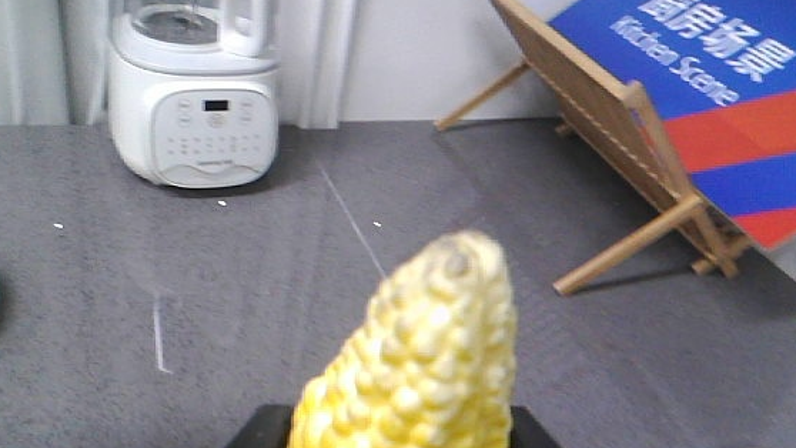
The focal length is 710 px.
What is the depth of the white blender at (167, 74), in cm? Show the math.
True size ≈ 19.6 cm
Opposite edges: (109, 74), (276, 74)
Size in pixels = 276 - 109 = 167 px
Depth = focal length · true size / size in pixels = 710 · 19.6 / 167 = 83.3 cm
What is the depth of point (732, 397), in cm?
78.6
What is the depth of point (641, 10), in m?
1.04
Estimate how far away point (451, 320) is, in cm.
9.1
